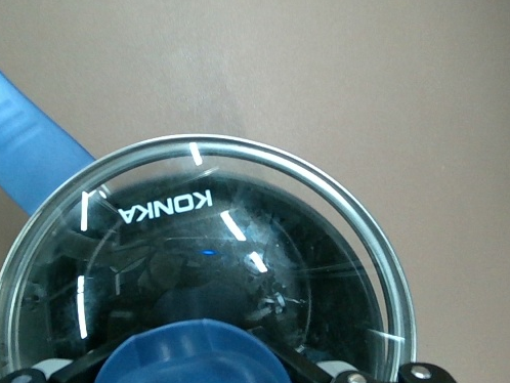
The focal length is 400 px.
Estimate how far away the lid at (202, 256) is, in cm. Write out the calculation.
Actual span ≈ 16.5 cm
Edges: (8, 255), (396, 258)
Span in the image = sqrt((396 - 8)^2 + (258 - 255)^2) = 388 px
Distance = focal length * actual span / span in the image = 400 * 16.5 / 388 = 17.0 cm
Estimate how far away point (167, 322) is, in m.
0.157
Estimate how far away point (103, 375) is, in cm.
11.1
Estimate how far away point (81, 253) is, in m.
0.170
